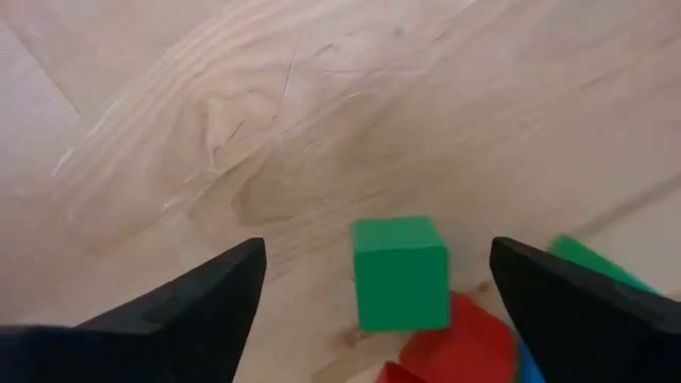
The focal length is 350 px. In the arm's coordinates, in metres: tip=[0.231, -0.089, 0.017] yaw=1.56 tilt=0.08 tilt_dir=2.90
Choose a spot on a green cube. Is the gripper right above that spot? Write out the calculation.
Green cube: pixel (400, 249)
Going straight down, the gripper lands at: (375, 255)
Gap right in the picture ≈ 0.007 m
Gap up in the picture ≈ 0.004 m
Picture right, in the arm's axes = (cos(yaw), sin(yaw)) = (cos(1.56), sin(1.56)) = (0.011, 1.000)
Picture up, in the arm's axes = (-sin(yaw), cos(yaw)) = (-1.000, 0.011)
Move = gap right × picture right + gap up × picture up = 0.007 × (0.011, 1.000) + 0.004 × (-1.000, 0.011) = (-0.004, 0.007) m
Goal = tip + move = (0.231, -0.089) + (-0.004, 0.007) = (0.227, -0.082) m
Length of the move = √((-0.004)² + 0.007²) = 0.008 m
Lined up (within 0.02 m)? 0.008 < 0.02, so yes
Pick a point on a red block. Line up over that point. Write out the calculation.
Red block: pixel (462, 354)
Going straight down, the gripper lands at: (375, 255)
Gap right in the picture ≈ 0.033 m
Gap up in the picture ≈ -0.044 m
Picture right, in the arm's axes = (cos(yaw), sin(yaw)) = (cos(1.56), sin(1.56)) = (0.011, 1.000)
Picture up, in the arm's axes = (-sin(yaw), cos(yaw)) = (-1.000, 0.011)
Move = gap right × picture right + gap up × picture up = 0.033 × (0.011, 1.000) + (-0.044) × (-1.000, 0.011) = (0.044, 0.033) m
Goal = tip + move = (0.231, -0.089) + (0.044, 0.033) = (0.275, -0.056) m
Length of the move = √(0.044² + 0.033²) = 0.055 m
Lined up before moving (within 0.02 m)? 0.055 ≥ 0.02, so no
